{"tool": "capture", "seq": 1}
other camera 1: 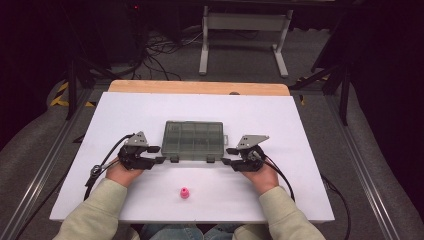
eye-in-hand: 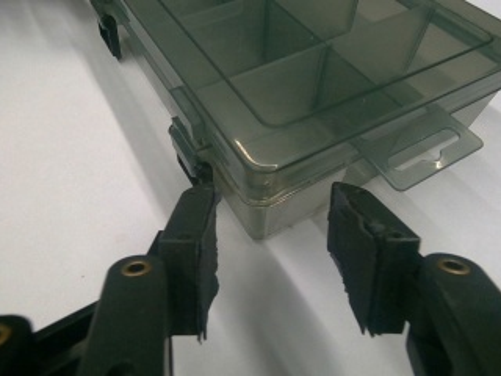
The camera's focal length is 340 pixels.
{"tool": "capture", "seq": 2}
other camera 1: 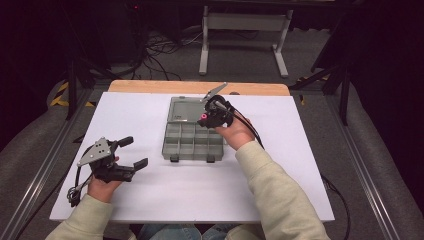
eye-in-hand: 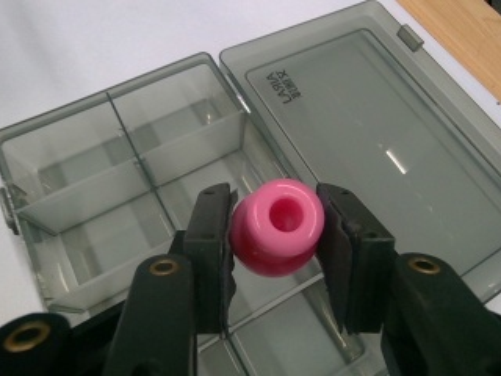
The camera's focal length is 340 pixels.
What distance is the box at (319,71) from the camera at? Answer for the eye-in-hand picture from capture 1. Around 12.8 cm
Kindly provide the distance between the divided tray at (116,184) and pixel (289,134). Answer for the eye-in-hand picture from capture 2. Around 11.6 cm
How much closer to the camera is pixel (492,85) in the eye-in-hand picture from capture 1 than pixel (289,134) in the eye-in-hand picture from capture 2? 10.0 cm
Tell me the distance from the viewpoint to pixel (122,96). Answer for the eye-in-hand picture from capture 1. Around 18.5 cm
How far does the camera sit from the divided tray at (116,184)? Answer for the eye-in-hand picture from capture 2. Around 18.6 cm
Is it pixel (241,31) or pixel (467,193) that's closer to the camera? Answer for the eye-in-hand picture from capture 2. Pixel (467,193)
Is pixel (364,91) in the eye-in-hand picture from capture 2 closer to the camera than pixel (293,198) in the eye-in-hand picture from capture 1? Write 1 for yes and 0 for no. 0
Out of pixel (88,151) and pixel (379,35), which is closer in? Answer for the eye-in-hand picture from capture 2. Pixel (88,151)
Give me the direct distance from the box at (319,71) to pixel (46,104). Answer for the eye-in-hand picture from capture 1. Around 14.7 cm
